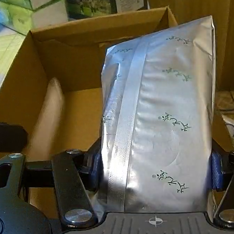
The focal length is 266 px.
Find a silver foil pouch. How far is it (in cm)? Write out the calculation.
Location: (159, 115)
Endpoints: (102, 111), (212, 117)
Span in the image = sqrt((212 - 102)**2 + (117 - 111)**2) = 110 px
Actual span ~ 5.3 cm
Distance = focal length * actual span / span in the image = 266 * 5.3 / 110 = 12.8 cm
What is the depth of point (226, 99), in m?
0.868
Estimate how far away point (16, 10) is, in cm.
55.6
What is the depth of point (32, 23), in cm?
54.1
